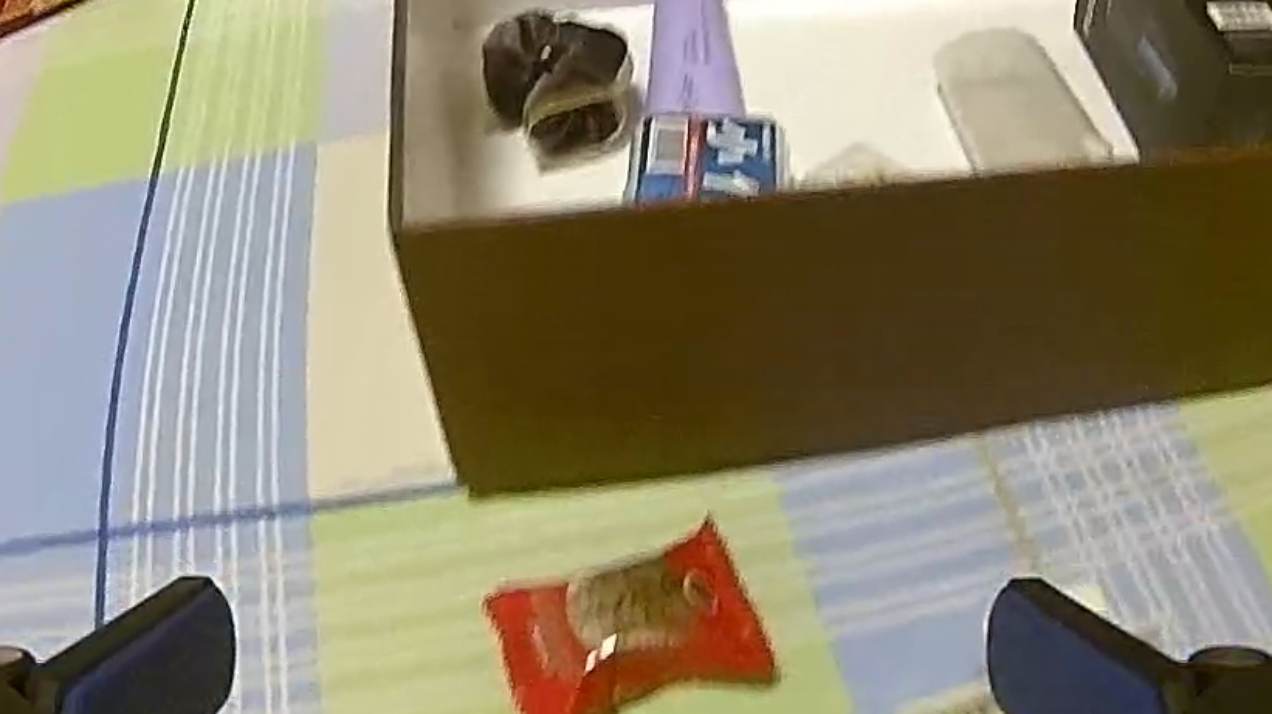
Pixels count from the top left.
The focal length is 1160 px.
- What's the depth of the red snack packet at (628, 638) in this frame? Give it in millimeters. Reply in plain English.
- From where the picture was taken, the red snack packet at (628, 638) is about 296 millimeters away.
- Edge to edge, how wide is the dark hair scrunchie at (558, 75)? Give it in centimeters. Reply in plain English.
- From the image, the width of the dark hair scrunchie at (558, 75) is estimated at 5.8 centimeters.
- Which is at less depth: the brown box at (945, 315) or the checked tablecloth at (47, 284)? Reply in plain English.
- In the comparison between the brown box at (945, 315) and the checked tablecloth at (47, 284), the closer to the camera is the brown box.
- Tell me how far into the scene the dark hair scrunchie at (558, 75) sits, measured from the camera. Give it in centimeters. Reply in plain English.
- In this image, the depth of the dark hair scrunchie at (558, 75) is roughly 42.5 centimeters.
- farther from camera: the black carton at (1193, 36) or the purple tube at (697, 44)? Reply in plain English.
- Measured from the camera, the farther of the black carton at (1193, 36) and the purple tube at (697, 44) is the purple tube.
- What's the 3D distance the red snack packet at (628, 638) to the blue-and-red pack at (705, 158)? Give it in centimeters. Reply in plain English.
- From the red snack packet at (628, 638) to the blue-and-red pack at (705, 158) it is 17.5 centimeters.
